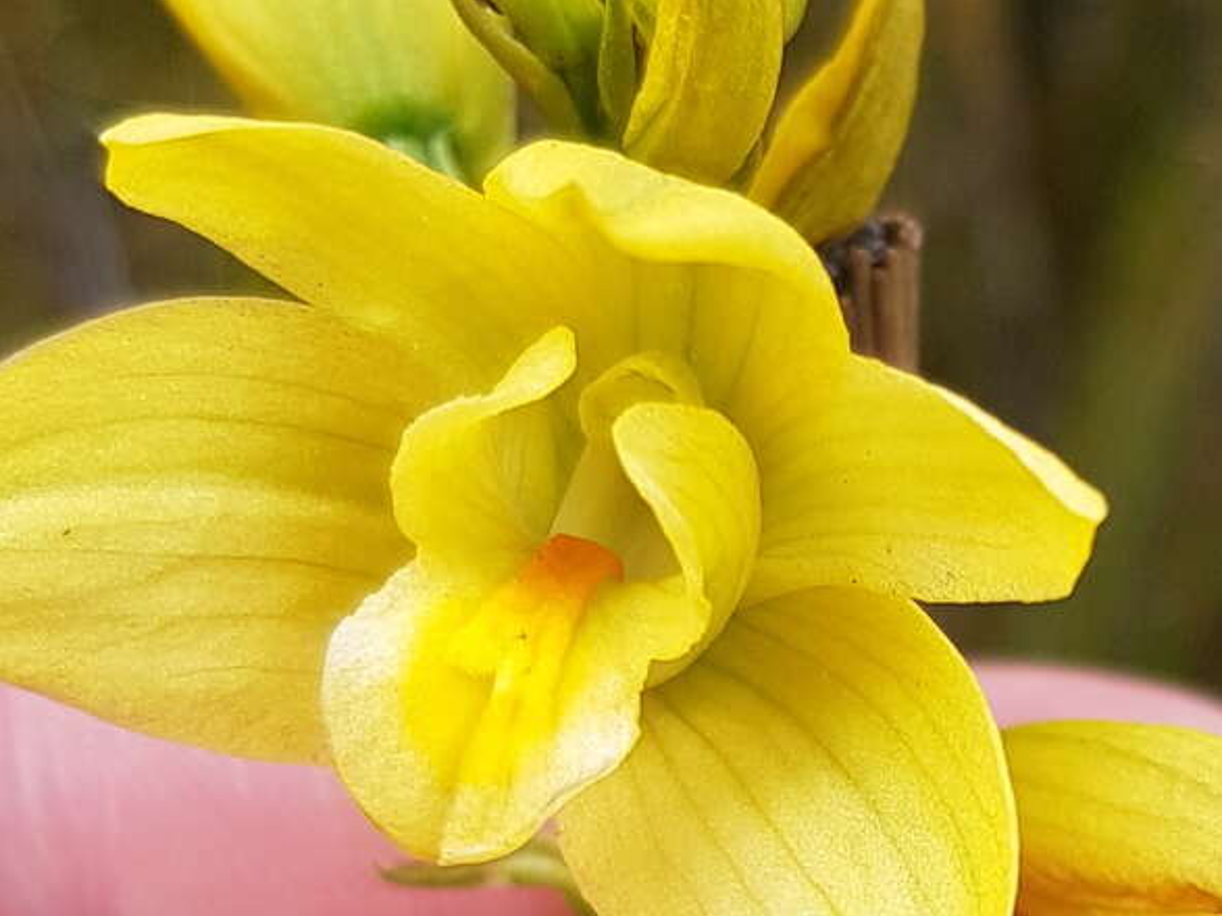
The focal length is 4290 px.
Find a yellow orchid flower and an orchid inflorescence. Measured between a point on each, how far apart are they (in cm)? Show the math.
Yellow orchid flower: at (515, 565), depth ≈ 15.2 cm
Orchid inflorescence: at (617, 409), depth ≈ 15.3 cm
Gap in the image plane ≈ 0.7 cm
Depth gap = 15.3 − 15.2 = 0.1 cm
Straight-line distance = √(gap in the image plane² + depth gap²) = √(0.7² + 0.1²) = 0.7 cm
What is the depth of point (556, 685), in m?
0.146
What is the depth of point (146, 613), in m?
0.150
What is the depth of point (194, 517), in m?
0.150
